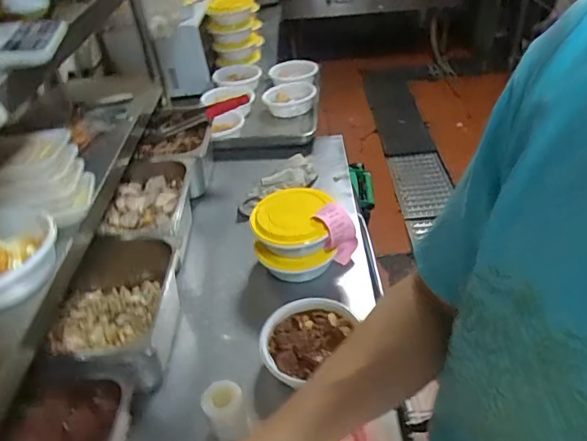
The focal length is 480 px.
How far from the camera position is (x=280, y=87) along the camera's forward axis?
161.0 centimetres

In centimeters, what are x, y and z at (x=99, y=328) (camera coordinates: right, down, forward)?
(-34.7, 19.3, 85.7)

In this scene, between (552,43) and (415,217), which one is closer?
(552,43)

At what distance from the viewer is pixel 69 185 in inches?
31.15

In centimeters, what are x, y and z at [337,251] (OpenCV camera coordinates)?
(8.8, 6.2, 95.6)

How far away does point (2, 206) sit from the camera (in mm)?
738

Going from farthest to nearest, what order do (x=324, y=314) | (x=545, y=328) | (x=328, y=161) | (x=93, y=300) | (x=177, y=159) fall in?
1. (x=328, y=161)
2. (x=177, y=159)
3. (x=93, y=300)
4. (x=324, y=314)
5. (x=545, y=328)

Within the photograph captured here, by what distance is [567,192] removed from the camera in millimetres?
258

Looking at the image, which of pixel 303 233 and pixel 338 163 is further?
pixel 338 163

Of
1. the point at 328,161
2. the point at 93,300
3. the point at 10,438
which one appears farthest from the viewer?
the point at 328,161

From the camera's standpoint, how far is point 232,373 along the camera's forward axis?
86.9cm

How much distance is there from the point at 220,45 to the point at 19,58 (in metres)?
1.256

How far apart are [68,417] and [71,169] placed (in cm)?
38.8

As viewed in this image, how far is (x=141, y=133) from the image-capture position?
1202mm

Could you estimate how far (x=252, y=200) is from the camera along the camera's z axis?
1144mm

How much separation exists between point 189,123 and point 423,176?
5.582 ft

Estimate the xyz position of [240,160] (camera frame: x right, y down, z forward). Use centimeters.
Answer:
(-14.7, -16.5, 132.0)

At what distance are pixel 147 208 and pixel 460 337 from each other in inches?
31.20

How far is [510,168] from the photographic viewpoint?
0.303 meters

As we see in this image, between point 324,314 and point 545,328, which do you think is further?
point 324,314

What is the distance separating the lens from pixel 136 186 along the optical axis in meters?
1.096

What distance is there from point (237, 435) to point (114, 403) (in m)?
0.209

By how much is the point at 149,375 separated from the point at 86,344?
15.5 cm
